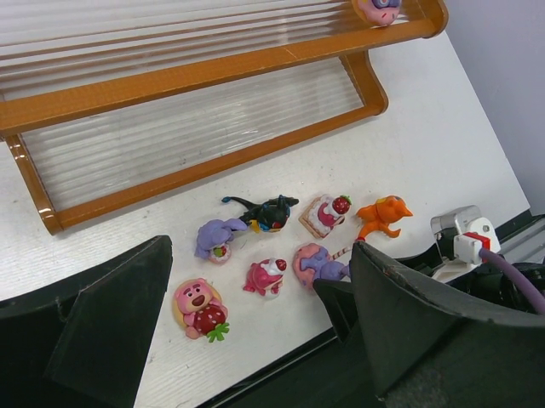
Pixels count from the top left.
Input: If this image were a map with north pointing down, which of the pink toy @ <199, 310> or the purple toy @ <215, 237> would lie further north?
Output: The pink toy.
Input: Sorting by position in the frame with the highest in the image listed first, which of the purple toy @ <215, 237> or the pink toy @ <199, 310> comes first?
Output: The purple toy.
